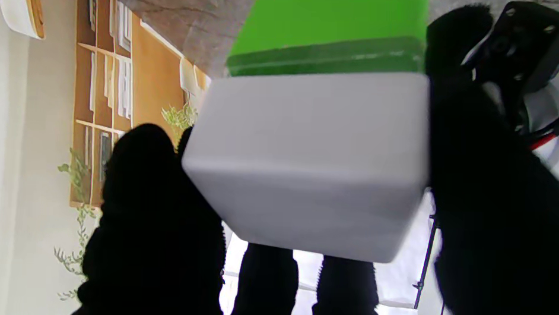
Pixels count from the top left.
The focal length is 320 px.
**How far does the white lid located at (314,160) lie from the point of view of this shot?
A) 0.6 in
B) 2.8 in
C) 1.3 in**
B

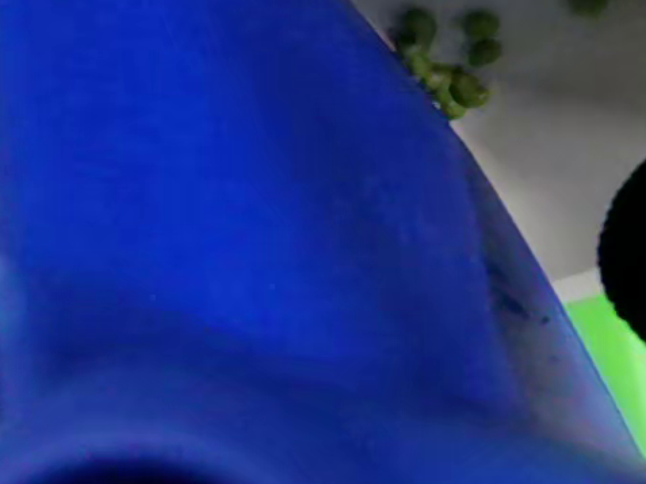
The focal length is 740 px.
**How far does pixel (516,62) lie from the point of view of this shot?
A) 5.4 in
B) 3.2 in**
A

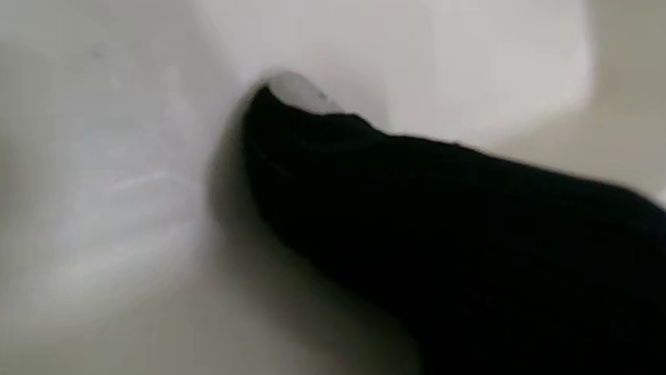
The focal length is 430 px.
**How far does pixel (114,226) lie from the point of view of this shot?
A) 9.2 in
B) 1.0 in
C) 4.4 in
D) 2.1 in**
C

